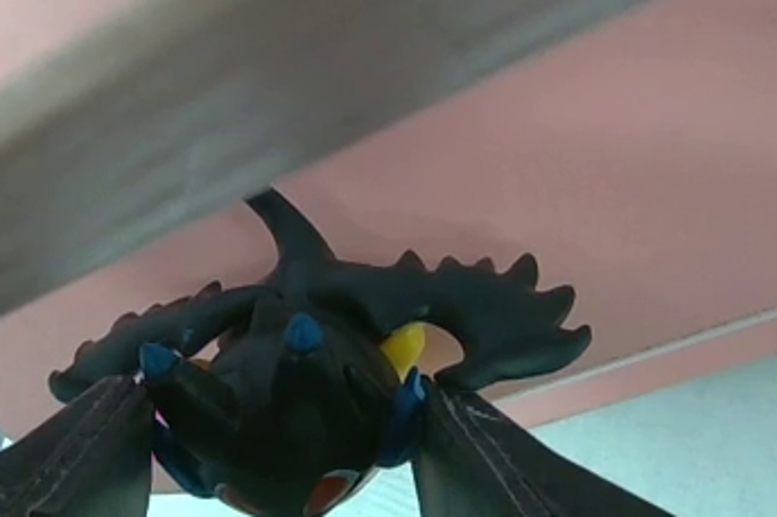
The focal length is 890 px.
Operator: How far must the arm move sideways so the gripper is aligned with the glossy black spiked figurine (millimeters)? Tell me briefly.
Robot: Looks like 1 mm right.
